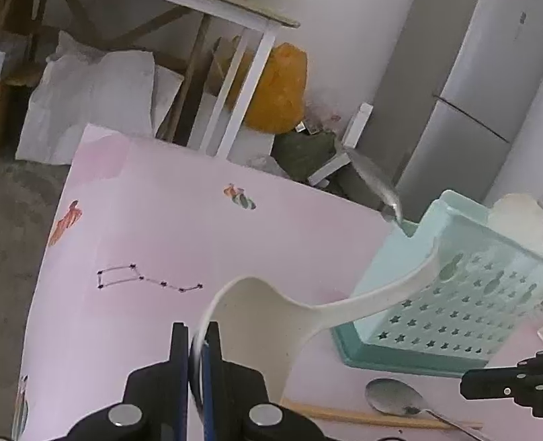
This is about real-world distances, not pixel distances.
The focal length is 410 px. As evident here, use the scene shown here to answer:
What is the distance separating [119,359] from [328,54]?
87.69 inches

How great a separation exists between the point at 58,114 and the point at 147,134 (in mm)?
356

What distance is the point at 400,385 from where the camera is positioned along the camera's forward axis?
0.309 m

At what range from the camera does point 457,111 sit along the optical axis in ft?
5.951

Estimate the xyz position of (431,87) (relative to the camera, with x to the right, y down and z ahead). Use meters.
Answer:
(0.798, -0.642, 1.847)

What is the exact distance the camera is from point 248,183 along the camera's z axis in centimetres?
54.2

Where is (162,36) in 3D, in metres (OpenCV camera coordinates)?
(-0.476, -0.866, 1.752)

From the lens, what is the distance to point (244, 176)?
1.826 ft

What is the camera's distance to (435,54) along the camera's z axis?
1.842 metres

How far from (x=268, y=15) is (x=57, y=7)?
1.413 m

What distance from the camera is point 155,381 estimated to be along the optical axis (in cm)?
8.8

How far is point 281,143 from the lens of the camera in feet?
6.495

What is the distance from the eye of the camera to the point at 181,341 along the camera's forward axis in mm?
110

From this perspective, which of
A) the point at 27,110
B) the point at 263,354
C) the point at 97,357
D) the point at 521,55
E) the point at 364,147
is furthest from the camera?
the point at 364,147

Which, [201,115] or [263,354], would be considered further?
[201,115]

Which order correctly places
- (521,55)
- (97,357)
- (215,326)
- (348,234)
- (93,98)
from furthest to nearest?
(521,55)
(93,98)
(348,234)
(97,357)
(215,326)

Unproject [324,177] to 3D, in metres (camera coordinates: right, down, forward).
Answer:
(0.306, -0.241, 2.334)

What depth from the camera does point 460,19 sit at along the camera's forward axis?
168.6 centimetres

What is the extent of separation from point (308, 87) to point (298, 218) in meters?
1.873

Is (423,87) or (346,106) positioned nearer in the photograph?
(423,87)

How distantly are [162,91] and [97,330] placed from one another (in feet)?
4.633

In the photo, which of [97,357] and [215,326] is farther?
[97,357]

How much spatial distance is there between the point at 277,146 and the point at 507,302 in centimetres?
174.6
